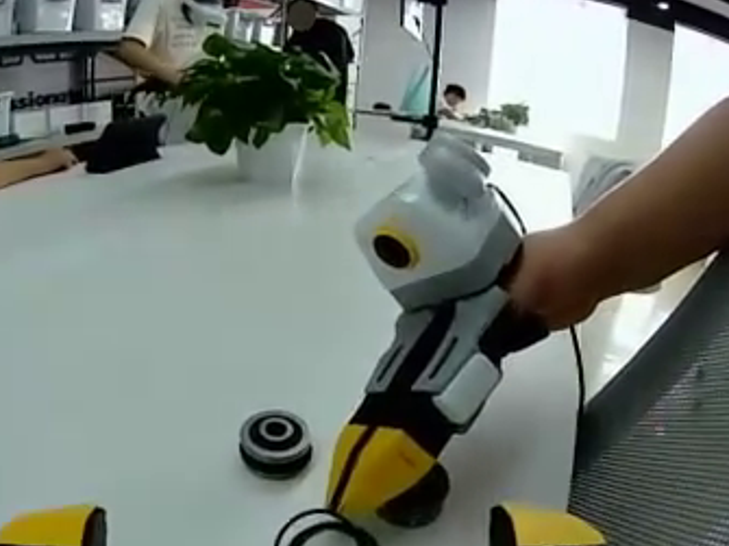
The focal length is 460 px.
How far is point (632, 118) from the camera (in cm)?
390.7
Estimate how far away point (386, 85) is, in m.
4.969
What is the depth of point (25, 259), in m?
0.508
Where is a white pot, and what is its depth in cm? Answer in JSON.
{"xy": [273, 164], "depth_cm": 88.4}
